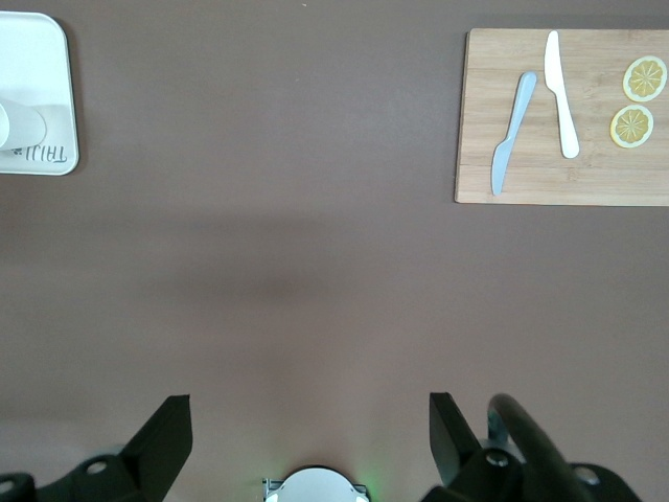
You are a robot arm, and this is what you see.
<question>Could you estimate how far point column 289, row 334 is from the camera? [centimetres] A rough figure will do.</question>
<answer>Depth: 67cm.</answer>
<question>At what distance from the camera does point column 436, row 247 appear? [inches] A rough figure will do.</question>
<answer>Approximately 25in.</answer>
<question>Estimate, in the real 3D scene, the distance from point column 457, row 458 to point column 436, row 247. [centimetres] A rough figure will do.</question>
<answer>Looks like 53cm.</answer>
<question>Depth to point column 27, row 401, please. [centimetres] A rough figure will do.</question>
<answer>Point column 27, row 401 sits about 71cm away.</answer>
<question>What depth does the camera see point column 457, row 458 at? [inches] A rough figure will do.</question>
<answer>Somewhere near 5in.</answer>
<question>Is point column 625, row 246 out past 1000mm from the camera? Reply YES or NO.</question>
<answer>NO.</answer>
